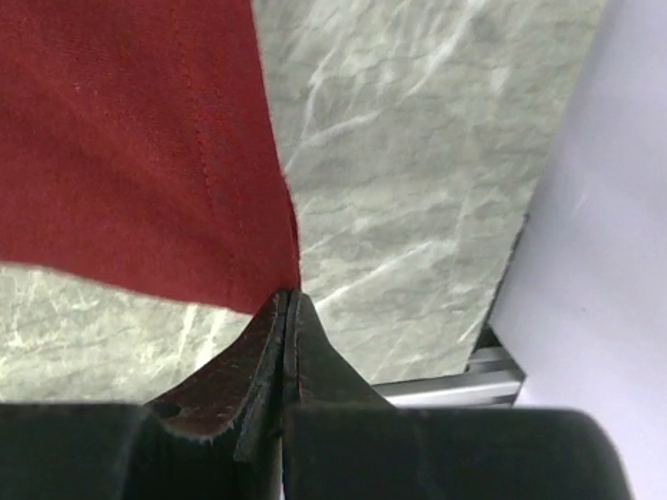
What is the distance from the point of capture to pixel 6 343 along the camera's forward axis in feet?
0.68

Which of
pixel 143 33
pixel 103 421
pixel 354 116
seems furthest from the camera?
pixel 354 116

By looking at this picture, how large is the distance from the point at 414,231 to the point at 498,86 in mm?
66

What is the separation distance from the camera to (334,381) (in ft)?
0.29

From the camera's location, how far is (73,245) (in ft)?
0.60

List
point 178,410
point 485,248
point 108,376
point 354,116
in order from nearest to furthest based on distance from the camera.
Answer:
point 178,410, point 354,116, point 108,376, point 485,248

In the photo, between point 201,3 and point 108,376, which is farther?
point 108,376

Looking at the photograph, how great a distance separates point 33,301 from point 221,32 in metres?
0.12

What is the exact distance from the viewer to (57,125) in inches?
6.25

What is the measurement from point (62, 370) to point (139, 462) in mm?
216

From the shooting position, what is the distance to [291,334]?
0.11 m

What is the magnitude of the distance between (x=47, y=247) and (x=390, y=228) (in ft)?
0.42

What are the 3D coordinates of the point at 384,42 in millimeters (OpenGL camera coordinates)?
(17, 70, -187)

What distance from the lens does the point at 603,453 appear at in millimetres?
33

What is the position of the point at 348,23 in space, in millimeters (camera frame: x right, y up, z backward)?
(5, 73, -180)

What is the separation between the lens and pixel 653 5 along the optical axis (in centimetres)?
21.1

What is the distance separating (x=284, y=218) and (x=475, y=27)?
94mm

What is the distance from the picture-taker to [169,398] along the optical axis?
8.0 cm

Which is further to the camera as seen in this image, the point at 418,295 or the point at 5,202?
the point at 418,295

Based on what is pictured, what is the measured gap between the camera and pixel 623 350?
254 millimetres

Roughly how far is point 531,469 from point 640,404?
0.831ft

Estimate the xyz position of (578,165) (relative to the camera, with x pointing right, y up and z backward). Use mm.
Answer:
(110, 38, -256)

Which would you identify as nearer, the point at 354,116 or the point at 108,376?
the point at 354,116
